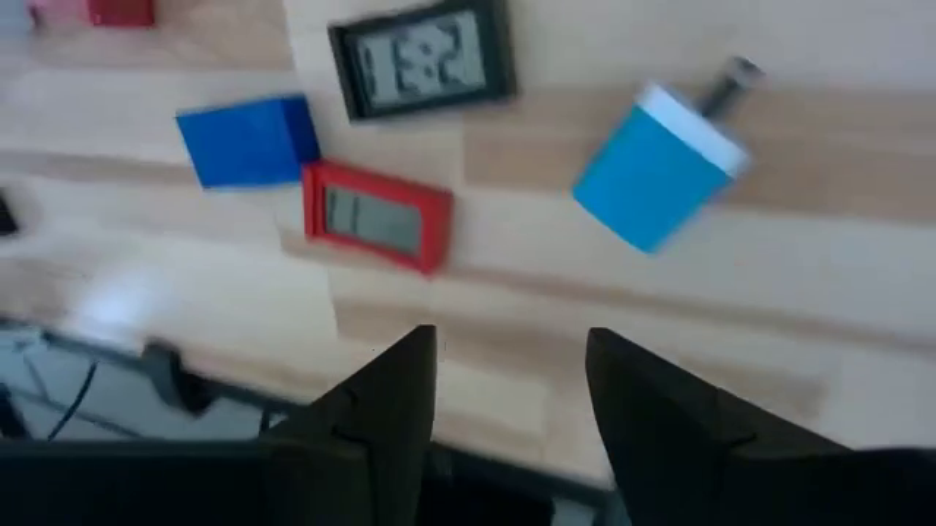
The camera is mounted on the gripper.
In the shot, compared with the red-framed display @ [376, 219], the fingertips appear lower.
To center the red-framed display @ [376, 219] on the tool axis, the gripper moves 4.8 centimeters to the left and 0.5 centimeters up.
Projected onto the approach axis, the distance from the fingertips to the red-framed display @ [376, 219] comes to 9.1 centimeters.
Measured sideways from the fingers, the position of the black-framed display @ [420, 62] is 2.7 centimeters to the left.
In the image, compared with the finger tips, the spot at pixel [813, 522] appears lower.
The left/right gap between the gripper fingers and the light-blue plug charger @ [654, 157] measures 4.0 centimeters to the right.
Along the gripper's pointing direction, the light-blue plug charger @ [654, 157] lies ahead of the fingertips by 3.6 centimeters.
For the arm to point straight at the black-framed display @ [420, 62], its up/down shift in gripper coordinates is 6.4 centimeters up.
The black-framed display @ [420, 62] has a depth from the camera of 15.6 centimeters.
